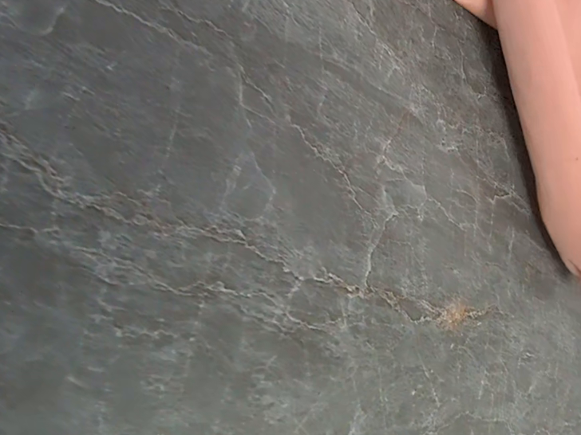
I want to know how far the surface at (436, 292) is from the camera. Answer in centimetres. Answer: 26.6 centimetres.
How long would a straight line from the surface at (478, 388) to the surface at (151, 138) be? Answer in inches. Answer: 7.6 inches.
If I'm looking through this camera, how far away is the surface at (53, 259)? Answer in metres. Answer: 0.185 metres.
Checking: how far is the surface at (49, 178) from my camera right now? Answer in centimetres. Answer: 18.7 centimetres.
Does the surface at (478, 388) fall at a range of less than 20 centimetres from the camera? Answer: No.
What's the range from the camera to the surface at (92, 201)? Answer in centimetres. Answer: 19.2 centimetres.
